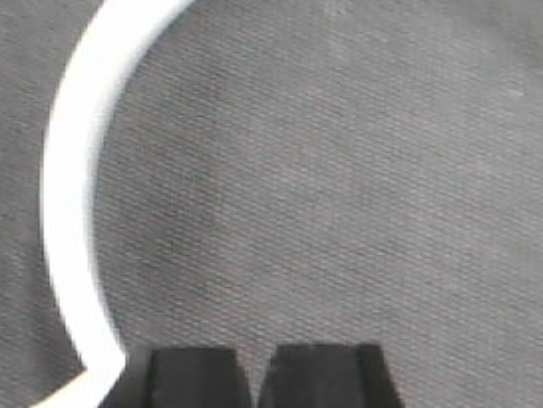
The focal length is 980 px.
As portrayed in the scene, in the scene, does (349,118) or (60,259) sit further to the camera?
(349,118)

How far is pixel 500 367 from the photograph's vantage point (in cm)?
25.4

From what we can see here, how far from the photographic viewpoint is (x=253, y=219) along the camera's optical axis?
259 mm

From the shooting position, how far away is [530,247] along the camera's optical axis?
0.262 meters

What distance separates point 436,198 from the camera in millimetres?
262

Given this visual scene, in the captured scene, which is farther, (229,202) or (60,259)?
(229,202)

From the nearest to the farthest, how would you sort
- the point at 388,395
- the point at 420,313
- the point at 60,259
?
the point at 388,395 → the point at 60,259 → the point at 420,313

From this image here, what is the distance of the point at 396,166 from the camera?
10.36 inches

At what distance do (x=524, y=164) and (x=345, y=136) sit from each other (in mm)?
48

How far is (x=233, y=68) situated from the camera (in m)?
0.268

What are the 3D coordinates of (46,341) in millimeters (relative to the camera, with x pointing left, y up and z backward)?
(57, -35, -253)

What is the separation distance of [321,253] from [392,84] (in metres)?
0.051

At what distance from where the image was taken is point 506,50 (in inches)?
10.69

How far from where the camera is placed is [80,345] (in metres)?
0.231

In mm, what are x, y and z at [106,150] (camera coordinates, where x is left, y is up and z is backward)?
(44, 14, -263)

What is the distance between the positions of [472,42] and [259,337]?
0.327 feet

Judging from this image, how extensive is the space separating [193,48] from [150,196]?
0.141 ft

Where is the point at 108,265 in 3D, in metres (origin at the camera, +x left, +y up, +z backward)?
(0.043, -0.016, -0.257)

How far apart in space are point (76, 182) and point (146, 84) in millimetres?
39

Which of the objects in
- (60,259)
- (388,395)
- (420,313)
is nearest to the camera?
(388,395)

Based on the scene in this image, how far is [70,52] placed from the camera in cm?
26.5
